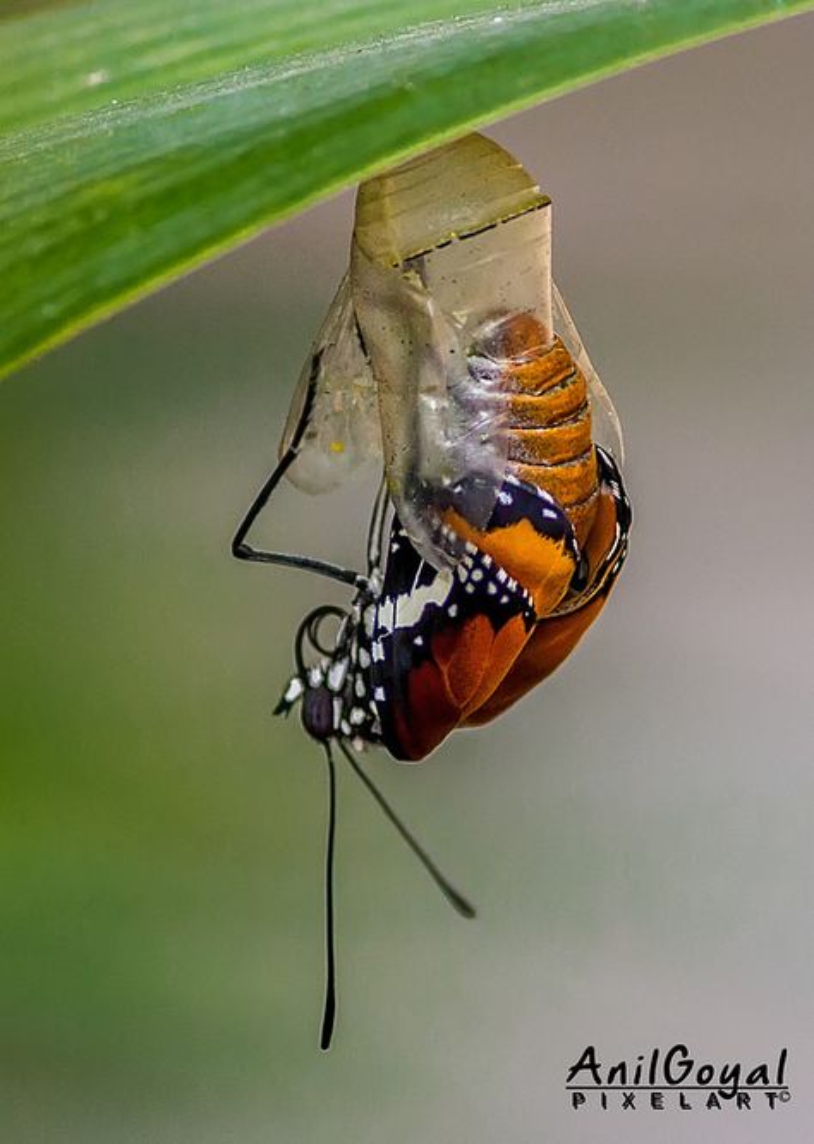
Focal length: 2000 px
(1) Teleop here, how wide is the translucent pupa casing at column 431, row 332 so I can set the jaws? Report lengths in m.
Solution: 0.012
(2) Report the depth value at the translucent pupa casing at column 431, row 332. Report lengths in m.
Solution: 0.087
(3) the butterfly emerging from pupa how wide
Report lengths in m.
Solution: 0.016
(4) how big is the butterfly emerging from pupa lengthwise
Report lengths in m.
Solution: 0.041
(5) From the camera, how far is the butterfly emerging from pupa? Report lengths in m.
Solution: 0.089
